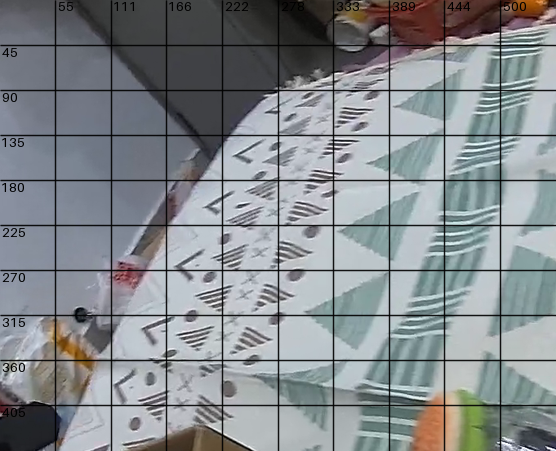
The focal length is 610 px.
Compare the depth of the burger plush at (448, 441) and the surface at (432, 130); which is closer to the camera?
the burger plush at (448, 441)
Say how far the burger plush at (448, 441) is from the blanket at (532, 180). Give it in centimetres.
around 22.8 cm
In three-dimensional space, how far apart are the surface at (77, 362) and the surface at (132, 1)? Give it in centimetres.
around 92.8 cm
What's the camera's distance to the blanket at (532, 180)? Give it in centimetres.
around 43.5 cm
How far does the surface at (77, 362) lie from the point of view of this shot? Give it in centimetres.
around 137.0 cm
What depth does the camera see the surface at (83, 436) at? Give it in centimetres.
around 60.5 cm
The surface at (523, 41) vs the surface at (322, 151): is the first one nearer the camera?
yes
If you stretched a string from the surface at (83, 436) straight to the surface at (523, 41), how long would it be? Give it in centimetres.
around 61.4 cm
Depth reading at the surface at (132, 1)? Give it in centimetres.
around 153.4 cm
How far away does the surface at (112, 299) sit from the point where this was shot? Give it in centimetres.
around 153.1 cm
